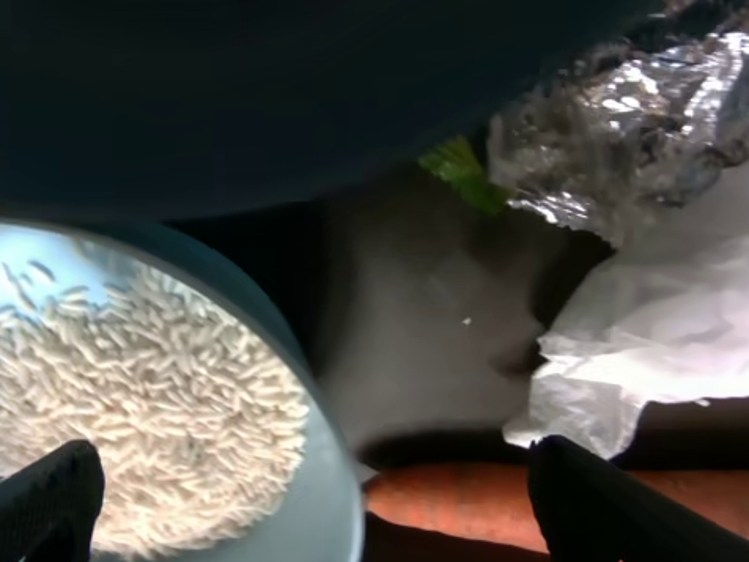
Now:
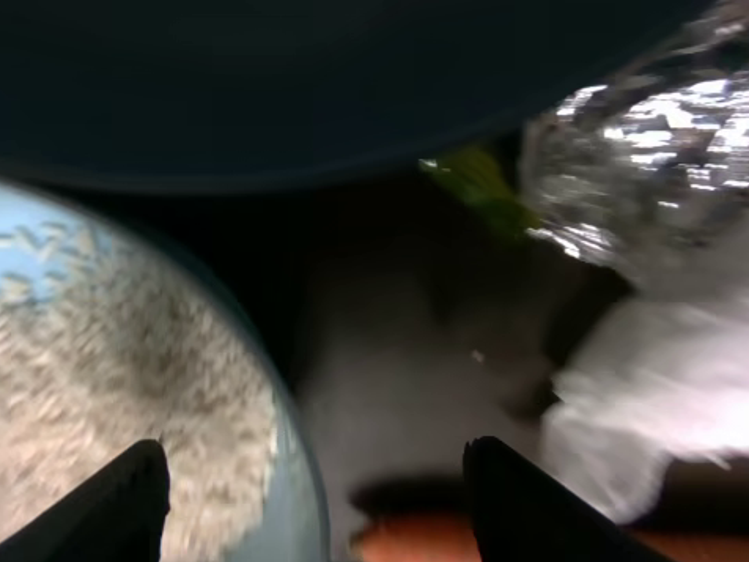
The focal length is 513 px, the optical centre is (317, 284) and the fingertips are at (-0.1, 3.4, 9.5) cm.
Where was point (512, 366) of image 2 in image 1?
[501, 329]
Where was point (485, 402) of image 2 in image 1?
[478, 363]
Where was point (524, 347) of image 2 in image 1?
[512, 311]
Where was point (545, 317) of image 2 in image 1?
[530, 281]
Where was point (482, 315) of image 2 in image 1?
[470, 284]
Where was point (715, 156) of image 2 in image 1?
[685, 119]
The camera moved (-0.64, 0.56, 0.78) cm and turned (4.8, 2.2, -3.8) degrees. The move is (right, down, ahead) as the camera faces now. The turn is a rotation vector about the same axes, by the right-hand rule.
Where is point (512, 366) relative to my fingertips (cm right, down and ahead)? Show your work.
Same point in image 1: (501, 329)
Lens distortion: small
Without the rotation = (501, 329) rotated by (-4.8, -2.2, 3.8) degrees = (476, 383)
Shift in x = 476 - 512 = -36 px
Pixels from centre = 476 - 317 = 159 px
Depth = (focal length * move right - pixels from centre * move ahead) / shift = (513 * (-0.64) - 159 * 0.78) / (-36) = (-328.32 - 124.02) / (-36) = -452.34 / (-36) = 12.6 cm
Right of the camera = (x - centre x) * depth / focal length = (512 - 317) * 12.6 / 513 = 4.8 cm
Down from the camera = (y - centre y) * depth / focal length = (366 - 284) * 12.6 / 513 = 2.0 cm
Offset = (right, down, depth) - fingertips = (4.8, 2.0, 12.6) - (-0.1, 3.4, 9.5) = (4.9, -1.4, 3.1) cm
Between the fingers? no
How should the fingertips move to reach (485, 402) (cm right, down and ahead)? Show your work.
Same point in image 1: (478, 363)
Lens distortion: small
Without the rotation = (478, 363) rotated by (-4.8, -2.2, 3.8) degrees = (452, 417)
Shift in x = 452 - 485 = -33 px
Pixels from centre = 452 - 317 = 135 px
Depth = (focal length * move right - pixels from centre * move ahead) / shift = (513 * (-0.64) - 135 * 0.78) / (-33) = (-328.32 - 105.3) / (-33) = -433.62 / (-33) = 13.1 cm
Right of the camera = (x - centre x) * depth / focal length = (485 - 317) * 13.1 / 513 = 4.3 cm
Down from the camera = (y - centre y) * depth / focal length = (402 - 284) * 13.1 / 513 = 3.0 cm
Offset = (right, down, depth) - fingertips = (4.3, 3.0, 13.1) - (-0.1, 3.4, 9.5) = (4.4, -0.4, 3.6) cm
Between the fingers? no
